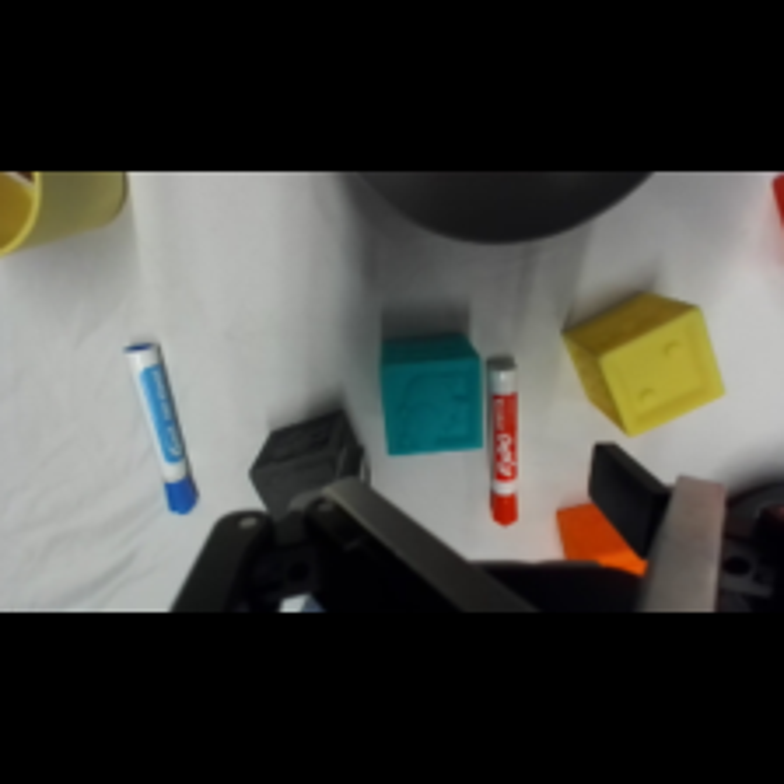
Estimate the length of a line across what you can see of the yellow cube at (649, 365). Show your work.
Actual size ≈ 7.5 cm
Endpoints: (621, 303), (673, 419)
Size in the image = √((673 - 621)² + (419 - 303)²) = 127 px
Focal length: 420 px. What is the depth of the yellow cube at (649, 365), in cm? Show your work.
Depth = focal length × actual size / size in the image = 420 × 7.5 / 127 = 24.8 cm
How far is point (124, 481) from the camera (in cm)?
31.4
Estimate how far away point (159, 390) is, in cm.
27.6
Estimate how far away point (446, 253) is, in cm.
25.8
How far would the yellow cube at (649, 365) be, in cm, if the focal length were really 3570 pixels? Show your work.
Depth = focal length × actual size / size in the image = 3570 × 7.5 / 127 = 210.8 cm
